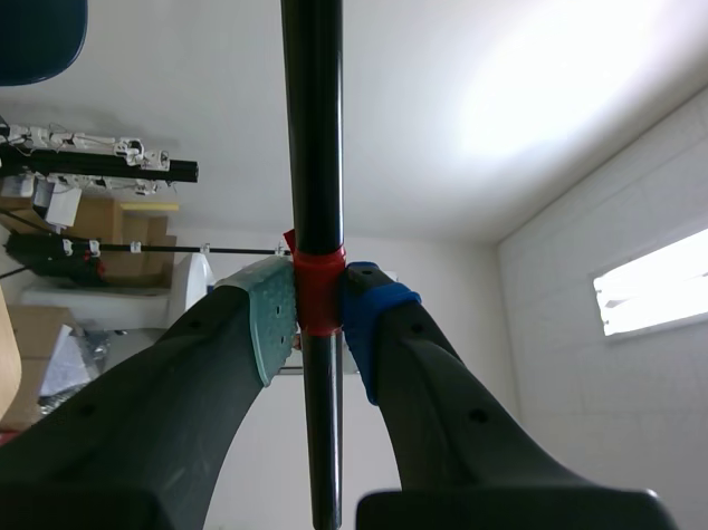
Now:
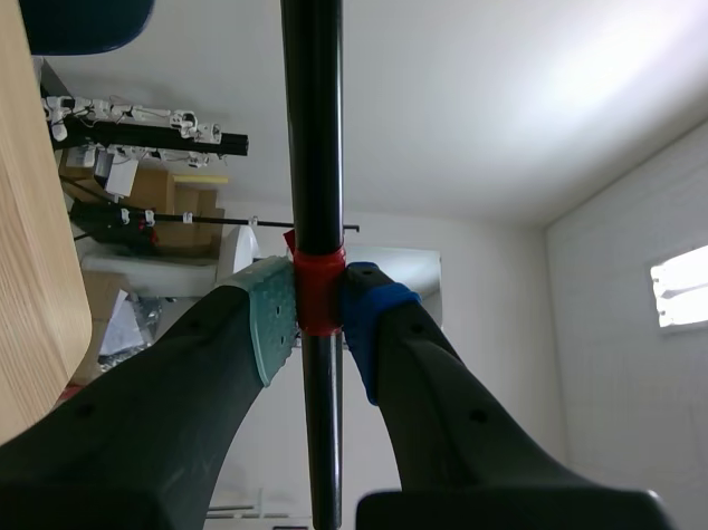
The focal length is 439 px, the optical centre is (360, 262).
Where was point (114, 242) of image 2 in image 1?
[56, 275]
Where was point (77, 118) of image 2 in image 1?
[13, 147]
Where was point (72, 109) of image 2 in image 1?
[6, 138]
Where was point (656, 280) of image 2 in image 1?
[599, 291]
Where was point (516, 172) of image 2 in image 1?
[465, 192]
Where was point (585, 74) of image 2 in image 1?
[523, 99]
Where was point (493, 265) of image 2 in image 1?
[448, 283]
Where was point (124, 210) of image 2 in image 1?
[66, 241]
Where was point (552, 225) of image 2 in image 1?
[502, 243]
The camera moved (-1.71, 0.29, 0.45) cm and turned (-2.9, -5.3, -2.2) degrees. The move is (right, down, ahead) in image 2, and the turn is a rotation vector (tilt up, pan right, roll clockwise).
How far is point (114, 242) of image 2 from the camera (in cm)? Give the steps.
Match in image 1: (56, 275)
Lens distortion: small
With the camera's turn undone = (56, 275) rotated by (2.9, 5.3, 2.2) degrees = (113, 242)
Parallax in x = 113 - 114 = -1 px, too small to triangulate
Depth by eye ≈ 215.8 cm
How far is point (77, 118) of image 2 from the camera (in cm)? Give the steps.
Match in image 1: (13, 147)
Lens distortion: small
With the camera's turn undone = (13, 147) rotated by (2.9, 5.3, 2.2) degrees = (75, 119)
Parallax in x = 75 - 77 = -2 px, too small to triangulate
Depth by eye ≈ 160.8 cm
